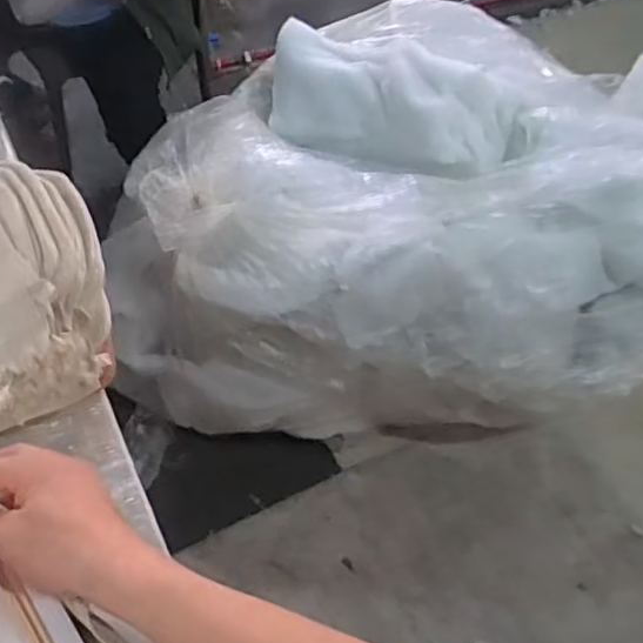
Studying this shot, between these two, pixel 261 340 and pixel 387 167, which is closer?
pixel 261 340

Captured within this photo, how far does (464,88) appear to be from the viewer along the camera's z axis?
1391mm

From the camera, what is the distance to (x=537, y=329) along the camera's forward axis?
133.5cm

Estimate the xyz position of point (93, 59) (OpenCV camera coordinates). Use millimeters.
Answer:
(-527, -608, 1583)

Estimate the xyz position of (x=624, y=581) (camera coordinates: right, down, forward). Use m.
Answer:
(0.584, 0.504, 1.506)

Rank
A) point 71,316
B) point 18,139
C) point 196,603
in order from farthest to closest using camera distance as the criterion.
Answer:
point 18,139
point 71,316
point 196,603

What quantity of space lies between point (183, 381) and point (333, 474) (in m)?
0.385

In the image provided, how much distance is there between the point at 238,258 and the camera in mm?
1236

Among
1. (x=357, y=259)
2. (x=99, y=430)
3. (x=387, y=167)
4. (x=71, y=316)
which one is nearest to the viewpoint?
(x=71, y=316)

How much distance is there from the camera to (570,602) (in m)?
1.502

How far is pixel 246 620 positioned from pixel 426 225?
98.3 centimetres

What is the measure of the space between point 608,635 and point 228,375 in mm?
870

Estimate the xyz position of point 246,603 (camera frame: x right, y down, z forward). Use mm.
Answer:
(-47, 173, 447)

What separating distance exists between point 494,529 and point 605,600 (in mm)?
232

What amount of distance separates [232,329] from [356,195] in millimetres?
330

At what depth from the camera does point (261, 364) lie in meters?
1.360

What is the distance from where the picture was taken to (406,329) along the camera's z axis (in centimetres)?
127.9

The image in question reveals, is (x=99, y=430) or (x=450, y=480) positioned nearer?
(x=99, y=430)

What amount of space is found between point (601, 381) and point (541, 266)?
252mm

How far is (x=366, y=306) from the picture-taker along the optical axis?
4.128ft

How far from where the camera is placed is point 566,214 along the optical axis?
1.365m

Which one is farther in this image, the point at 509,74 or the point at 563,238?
the point at 509,74

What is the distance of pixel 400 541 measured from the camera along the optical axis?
1.563 meters
